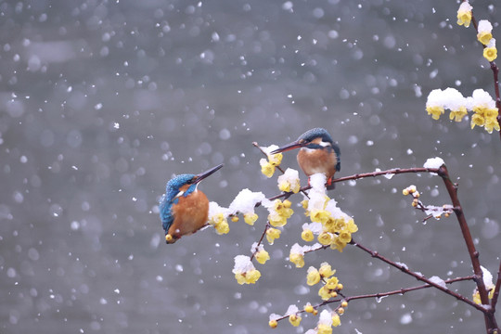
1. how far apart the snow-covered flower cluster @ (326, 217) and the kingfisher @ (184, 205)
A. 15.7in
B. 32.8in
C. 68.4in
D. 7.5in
D.
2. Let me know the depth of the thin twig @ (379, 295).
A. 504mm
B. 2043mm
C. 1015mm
C.
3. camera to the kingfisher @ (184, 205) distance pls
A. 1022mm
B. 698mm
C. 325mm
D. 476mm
A.
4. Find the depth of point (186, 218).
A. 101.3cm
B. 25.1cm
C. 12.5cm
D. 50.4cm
A.
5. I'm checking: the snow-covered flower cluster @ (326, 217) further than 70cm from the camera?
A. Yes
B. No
A.
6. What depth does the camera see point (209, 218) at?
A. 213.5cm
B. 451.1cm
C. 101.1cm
C.
